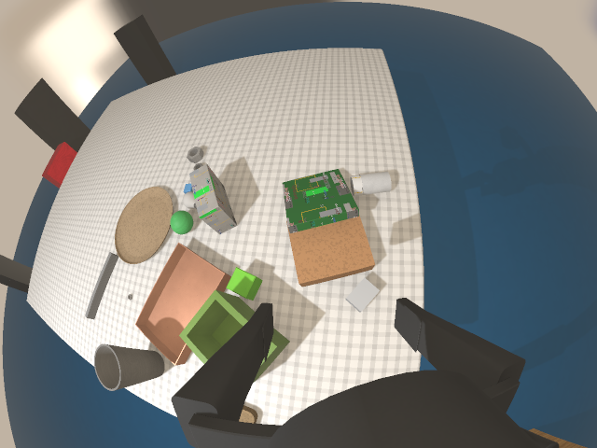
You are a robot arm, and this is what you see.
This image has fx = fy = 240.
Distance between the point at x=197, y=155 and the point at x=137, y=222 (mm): 196
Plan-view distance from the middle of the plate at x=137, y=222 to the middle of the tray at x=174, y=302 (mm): 202
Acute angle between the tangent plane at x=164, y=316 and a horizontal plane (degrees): 0
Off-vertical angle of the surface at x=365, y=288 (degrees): 90
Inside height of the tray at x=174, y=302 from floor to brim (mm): 25
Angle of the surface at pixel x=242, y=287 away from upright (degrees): 89
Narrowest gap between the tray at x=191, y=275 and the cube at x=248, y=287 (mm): 15
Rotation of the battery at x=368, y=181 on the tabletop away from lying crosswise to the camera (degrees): 5
